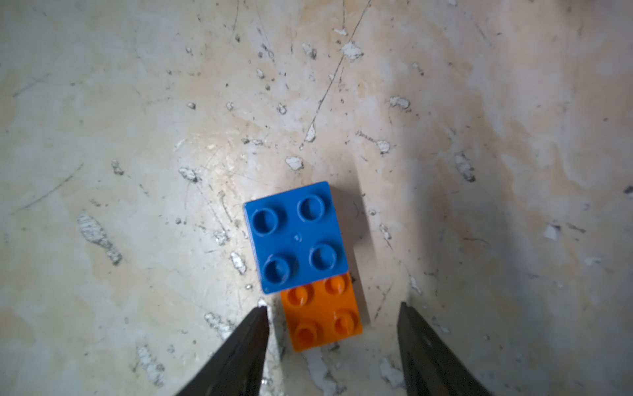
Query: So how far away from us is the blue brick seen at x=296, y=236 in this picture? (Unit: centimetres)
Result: 8.6cm
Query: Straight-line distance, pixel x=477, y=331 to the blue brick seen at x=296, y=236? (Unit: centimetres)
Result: 9.8cm
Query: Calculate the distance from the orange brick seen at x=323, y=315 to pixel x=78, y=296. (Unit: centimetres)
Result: 11.5cm
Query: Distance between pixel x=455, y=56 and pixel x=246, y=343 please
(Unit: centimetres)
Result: 14.5cm
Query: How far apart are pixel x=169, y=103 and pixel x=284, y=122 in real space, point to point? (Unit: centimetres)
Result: 5.6cm
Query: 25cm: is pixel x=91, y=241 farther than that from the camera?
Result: nope
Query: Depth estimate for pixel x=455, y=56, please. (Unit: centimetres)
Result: 10.9cm
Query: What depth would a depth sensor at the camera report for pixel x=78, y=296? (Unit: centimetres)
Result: 10.4cm
